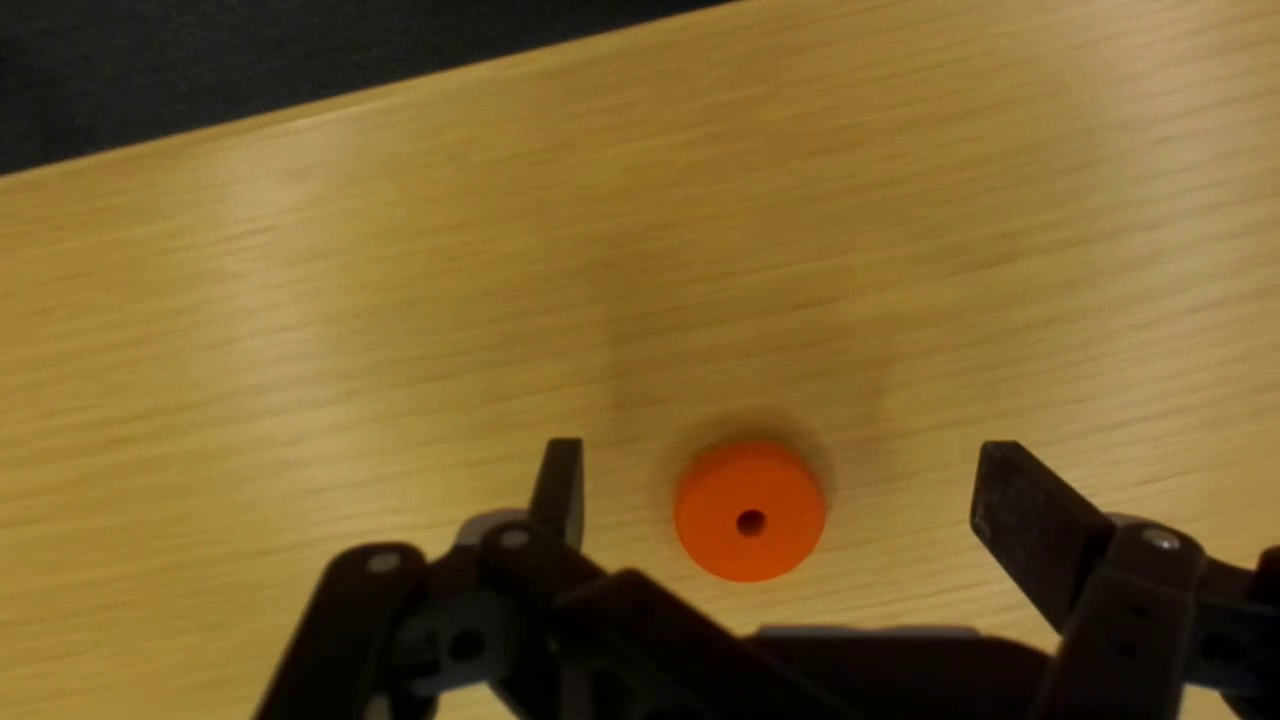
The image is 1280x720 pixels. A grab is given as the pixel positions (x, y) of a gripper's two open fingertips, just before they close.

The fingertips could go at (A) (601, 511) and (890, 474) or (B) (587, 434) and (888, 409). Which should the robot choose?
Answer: A

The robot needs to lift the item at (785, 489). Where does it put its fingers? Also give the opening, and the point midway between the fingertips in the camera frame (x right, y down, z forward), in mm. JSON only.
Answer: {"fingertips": [[634, 532], [860, 474]], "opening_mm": 60, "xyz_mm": [27, 36, 190]}

